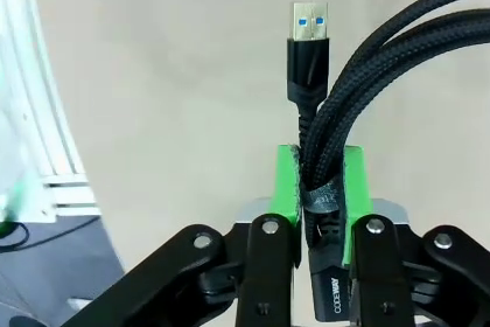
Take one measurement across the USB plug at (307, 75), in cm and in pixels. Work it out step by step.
Actual size ≈ 4.2 cm
Endpoints: (307, 2), (307, 127)
Apparent size = 127 - 2 = 125 px
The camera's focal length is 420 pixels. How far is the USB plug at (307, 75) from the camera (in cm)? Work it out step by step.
Depth = focal length * actual size / apparent size = 420 * 4.2 / 125 = 14.1 cm
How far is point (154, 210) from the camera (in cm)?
29.6
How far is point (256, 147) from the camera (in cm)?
27.8
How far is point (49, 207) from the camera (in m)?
0.452
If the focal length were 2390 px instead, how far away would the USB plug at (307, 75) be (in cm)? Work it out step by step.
Depth = focal length * actual size / apparent size = 2390 * 4.2 / 125 = 80.3 cm
